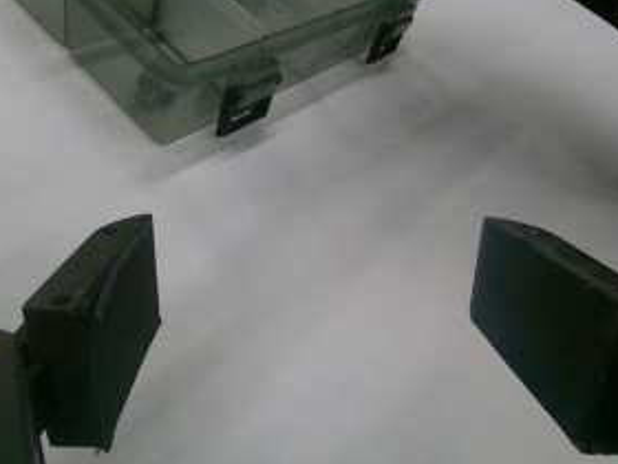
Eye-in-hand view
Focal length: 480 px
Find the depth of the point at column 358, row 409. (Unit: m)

The camera is 0.158 m from the point at column 358, row 409.

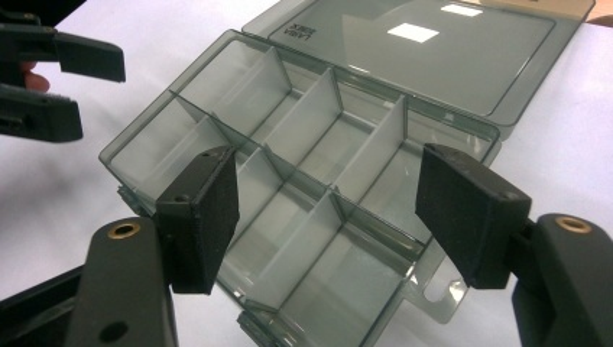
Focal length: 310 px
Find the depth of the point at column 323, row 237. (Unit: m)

The camera is 0.167 m from the point at column 323, row 237.

